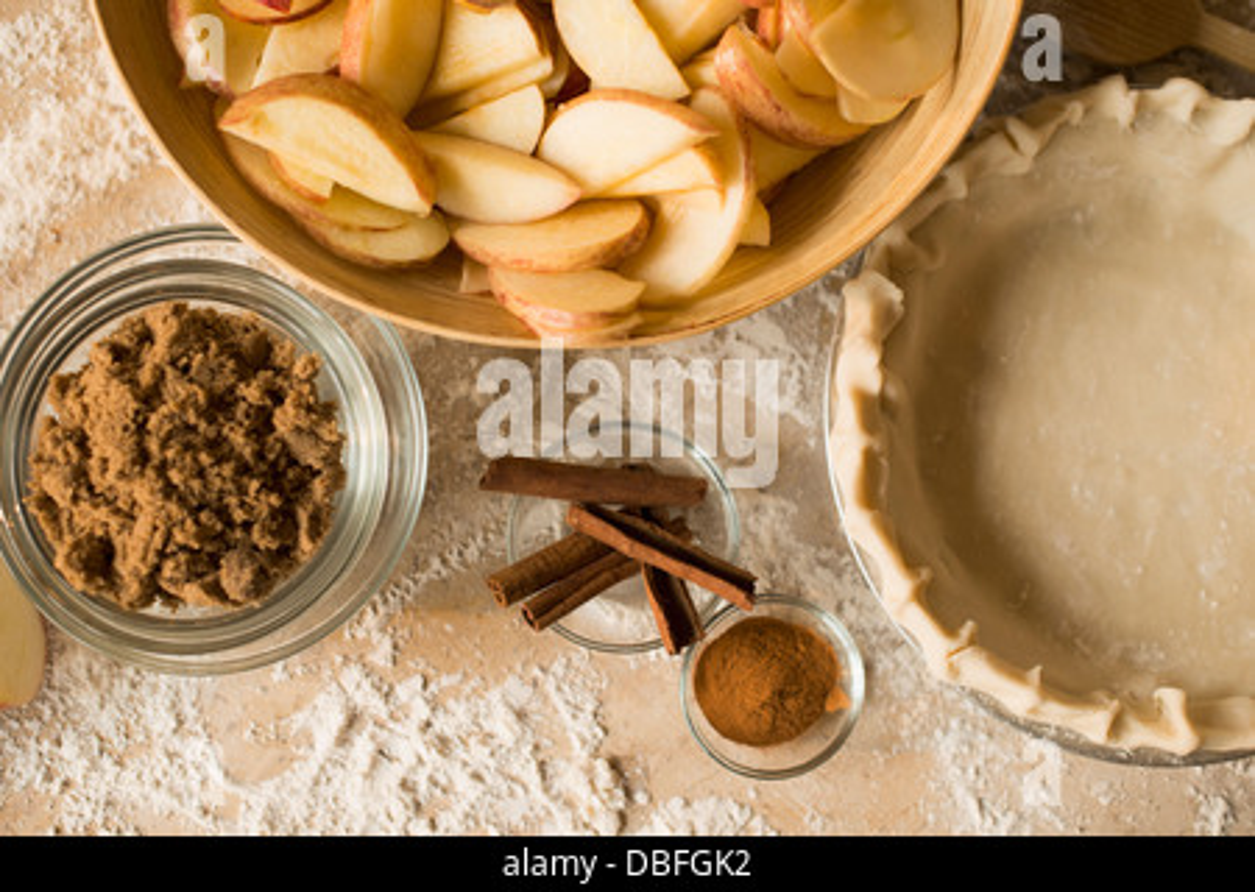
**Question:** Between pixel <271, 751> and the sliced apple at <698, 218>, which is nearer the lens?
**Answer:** the sliced apple at <698, 218>

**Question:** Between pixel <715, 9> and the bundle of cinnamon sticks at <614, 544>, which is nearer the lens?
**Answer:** pixel <715, 9>

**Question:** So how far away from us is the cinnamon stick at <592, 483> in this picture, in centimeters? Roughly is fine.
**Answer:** 63 cm

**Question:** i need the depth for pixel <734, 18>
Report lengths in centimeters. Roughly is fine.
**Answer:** 55 cm

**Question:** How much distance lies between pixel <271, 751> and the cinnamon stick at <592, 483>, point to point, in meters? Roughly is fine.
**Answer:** 0.15 m

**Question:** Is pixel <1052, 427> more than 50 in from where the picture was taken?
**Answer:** no

